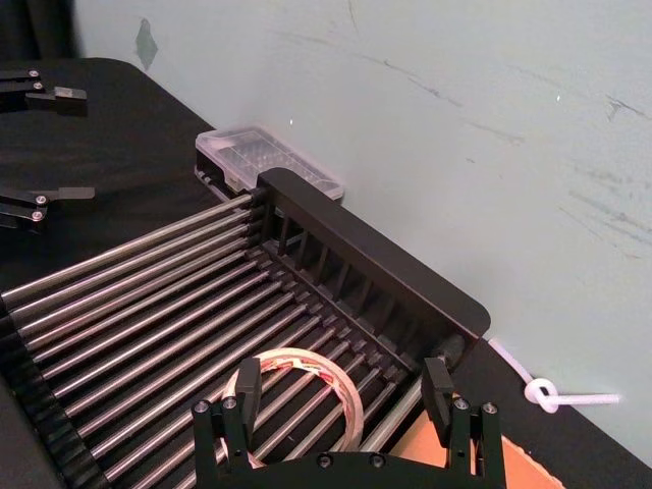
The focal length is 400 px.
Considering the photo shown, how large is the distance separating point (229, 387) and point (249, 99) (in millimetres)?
363

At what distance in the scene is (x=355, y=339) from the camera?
32.7 centimetres

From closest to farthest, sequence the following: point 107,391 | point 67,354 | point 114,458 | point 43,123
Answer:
point 114,458 < point 107,391 < point 67,354 < point 43,123

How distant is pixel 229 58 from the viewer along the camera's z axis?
1.610ft

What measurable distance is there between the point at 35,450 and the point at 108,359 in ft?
0.377

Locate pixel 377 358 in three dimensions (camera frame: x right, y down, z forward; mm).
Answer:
(39, 86, 319)

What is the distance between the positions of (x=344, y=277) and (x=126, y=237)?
0.210 meters

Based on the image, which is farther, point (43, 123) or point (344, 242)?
point (43, 123)

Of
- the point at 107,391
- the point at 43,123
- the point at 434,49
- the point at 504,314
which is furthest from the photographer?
the point at 43,123

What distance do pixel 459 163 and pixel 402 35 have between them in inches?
4.45

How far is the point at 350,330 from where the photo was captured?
0.333 metres

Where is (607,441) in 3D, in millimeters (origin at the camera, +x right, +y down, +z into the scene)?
(222, 152, 316)

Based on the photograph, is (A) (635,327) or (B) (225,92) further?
(B) (225,92)

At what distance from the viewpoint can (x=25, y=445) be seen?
161 millimetres

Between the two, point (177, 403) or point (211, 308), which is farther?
point (211, 308)

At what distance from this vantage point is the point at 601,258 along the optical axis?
276 millimetres

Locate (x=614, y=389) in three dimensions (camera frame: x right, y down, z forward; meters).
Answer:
(0.219, 0.106, 0.304)

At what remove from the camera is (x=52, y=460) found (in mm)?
161

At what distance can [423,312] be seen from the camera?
0.275 meters

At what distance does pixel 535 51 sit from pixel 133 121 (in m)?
0.482

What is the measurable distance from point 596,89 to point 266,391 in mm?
291

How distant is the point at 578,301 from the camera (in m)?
0.299

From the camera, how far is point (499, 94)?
0.285 m
